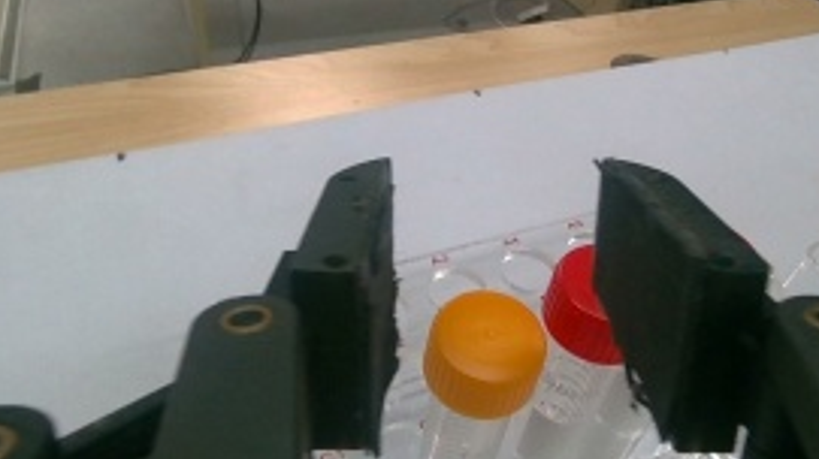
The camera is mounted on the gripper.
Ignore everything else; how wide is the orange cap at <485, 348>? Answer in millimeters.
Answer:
16 millimeters
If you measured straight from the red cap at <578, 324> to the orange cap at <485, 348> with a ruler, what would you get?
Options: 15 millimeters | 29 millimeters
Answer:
15 millimeters
